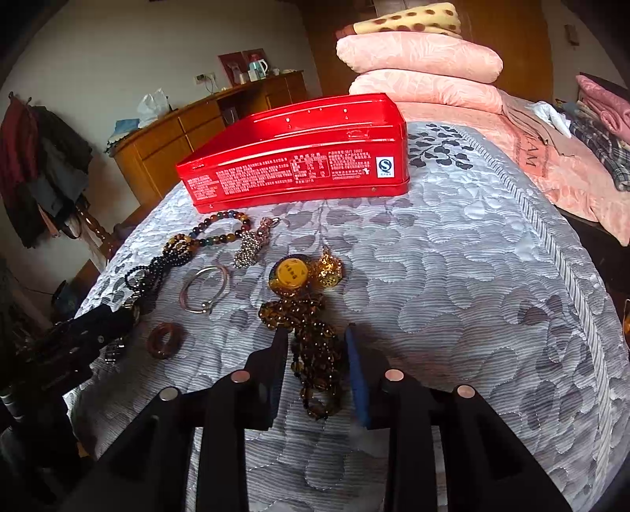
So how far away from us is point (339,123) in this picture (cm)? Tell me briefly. Maybe 36.3 cm.
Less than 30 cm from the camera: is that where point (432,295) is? yep
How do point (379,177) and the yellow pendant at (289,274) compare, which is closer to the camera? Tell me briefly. The yellow pendant at (289,274) sits closer.
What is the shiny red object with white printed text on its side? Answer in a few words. an open box or tin
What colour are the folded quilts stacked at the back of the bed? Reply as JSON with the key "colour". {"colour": "pink"}
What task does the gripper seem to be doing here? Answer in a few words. sorting or picking up jewelry
